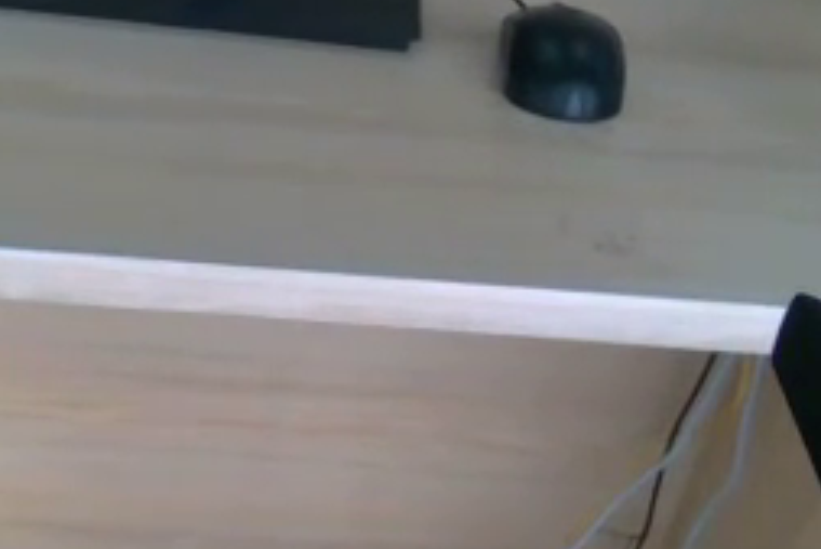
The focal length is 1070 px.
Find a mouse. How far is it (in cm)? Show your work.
Position in the image: (566, 53)
Edges: (501, 63), (624, 63)
Apparent size = 624 - 501 = 123 px
True size ~ 5.1 cm
Depth = focal length * true size / apparent size = 1070 * 5.1 / 123 = 44.4 cm
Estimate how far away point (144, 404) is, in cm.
95.8
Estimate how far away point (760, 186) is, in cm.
41.0
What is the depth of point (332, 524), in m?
1.048
